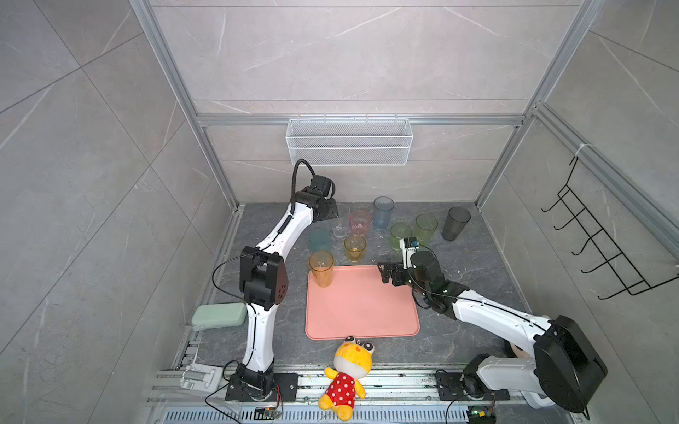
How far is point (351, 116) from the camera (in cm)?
91.4
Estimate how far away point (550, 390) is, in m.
0.444
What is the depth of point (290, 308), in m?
0.905
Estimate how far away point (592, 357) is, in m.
0.435
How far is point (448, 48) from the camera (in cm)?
78.6
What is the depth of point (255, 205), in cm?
124.1
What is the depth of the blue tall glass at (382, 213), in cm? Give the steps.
Opposite edges: (378, 230), (385, 196)
True span ~ 15.3 cm
Span in the image = sqrt((385 - 378)**2 + (230 - 196)**2) = 35 px
Focal length ~ 260 px
Depth = focal length * true span / span in the image = 260 * 15.3 / 35 = 113.7 cm
